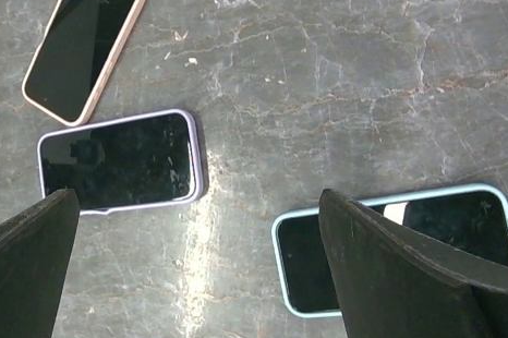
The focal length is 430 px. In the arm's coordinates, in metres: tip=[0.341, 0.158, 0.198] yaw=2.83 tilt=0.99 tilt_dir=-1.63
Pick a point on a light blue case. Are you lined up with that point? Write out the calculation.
Light blue case: pixel (460, 225)
Going straight down, the gripper lands at: (283, 185)
Offset right in the picture ≈ 0.115 m
Offset up in the picture ≈ -0.025 m
Picture right, in the arm's axes = (cos(yaw), sin(yaw)) = (cos(2.83), sin(2.83)) = (-0.952, 0.307)
Picture up, in the arm's axes = (-sin(yaw), cos(yaw)) = (-0.307, -0.952)
Move = offset right × picture right + offset up × picture up = 0.115 × (-0.952, 0.307) + (-0.025) × (-0.307, -0.952) = (-0.102, 0.059) m
Goal = tip + move = (0.341, 0.158) + (-0.102, 0.059) = (0.239, 0.217) m
Length of the move = √((-0.102)² + 0.059²) = 0.118 m
Lined up (within 0.02 m)? 0.118 ≥ 0.02, so no
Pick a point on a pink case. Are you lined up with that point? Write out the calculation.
Pink case: pixel (87, 34)
Going straight down, the gripper lands at: (283, 185)
Offset right in the picture ≈ -0.165 m
Offset up in the picture ≈ 0.131 m
Picture right, in the arm's axes = (cos(yaw), sin(yaw)) = (cos(2.83), sin(2.83)) = (-0.952, 0.307)
Picture up, in the arm's axes = (-sin(yaw), cos(yaw)) = (-0.307, -0.952)
Move = offset right × picture right + offset up × picture up = -0.165 × (-0.952, 0.307) + 0.131 × (-0.307, -0.952) = (0.117, -0.175) m
Goal = tip + move = (0.341, 0.158) + (0.117, -0.175) = (0.458, -0.017) m
Length of the move = √(0.117² + (-0.175)²) = 0.211 m
Lined up (within 0.02 m)? 0.211 ≥ 0.02, so no
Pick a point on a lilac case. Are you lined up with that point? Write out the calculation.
Lilac case: pixel (119, 159)
Going straight down, the gripper lands at: (283, 185)
Offset right in the picture ≈ -0.134 m
Offset up in the picture ≈ 0.021 m
Picture right, in the arm's axes = (cos(yaw), sin(yaw)) = (cos(2.83), sin(2.83)) = (-0.952, 0.307)
Picture up, in the arm's axes = (-sin(yaw), cos(yaw)) = (-0.307, -0.952)
Move = offset right × picture right + offset up × picture up = -0.134 × (-0.952, 0.307) + 0.021 × (-0.307, -0.952) = (0.121, -0.061) m
Goal = tip + move = (0.341, 0.158) + (0.121, -0.061) = (0.462, 0.097) m
Length of the move = √(0.121² + (-0.061)²) = 0.136 m
Lined up (within 0.02 m)? 0.136 ≥ 0.02, so no
